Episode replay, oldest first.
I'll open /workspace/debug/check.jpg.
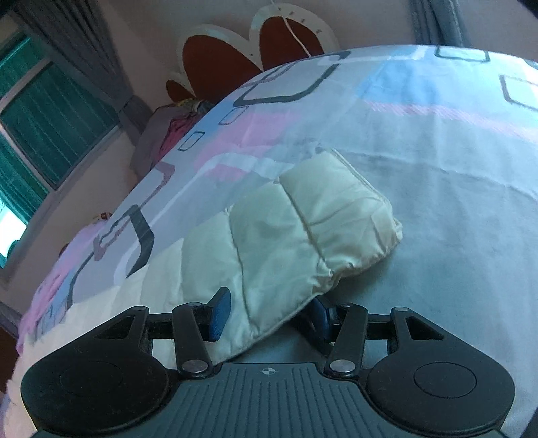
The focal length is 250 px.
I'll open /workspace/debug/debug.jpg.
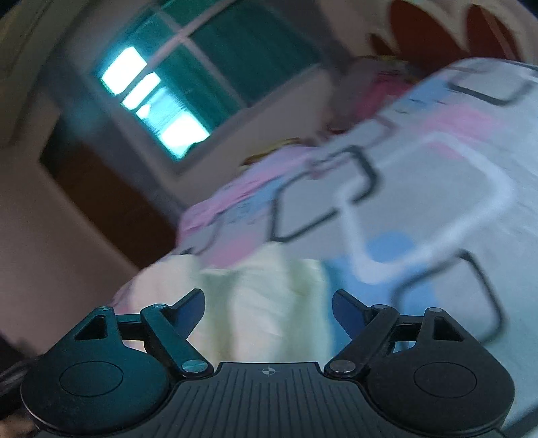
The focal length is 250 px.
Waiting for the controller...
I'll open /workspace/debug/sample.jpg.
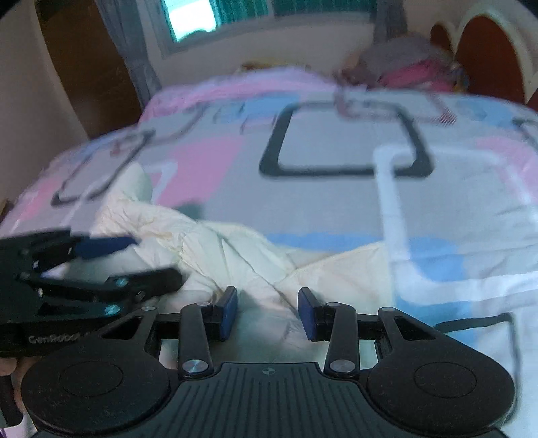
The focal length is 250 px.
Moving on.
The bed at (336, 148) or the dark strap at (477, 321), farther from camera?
the bed
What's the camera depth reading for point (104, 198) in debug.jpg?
206.5 centimeters
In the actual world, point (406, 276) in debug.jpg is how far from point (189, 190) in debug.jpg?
208.4 centimeters
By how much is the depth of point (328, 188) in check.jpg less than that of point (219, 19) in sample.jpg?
108.3 centimeters
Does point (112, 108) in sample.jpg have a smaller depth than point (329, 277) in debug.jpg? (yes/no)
no
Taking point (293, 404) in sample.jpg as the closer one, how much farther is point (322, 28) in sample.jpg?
120.5 centimeters
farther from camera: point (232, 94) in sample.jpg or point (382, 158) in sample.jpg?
point (232, 94) in sample.jpg
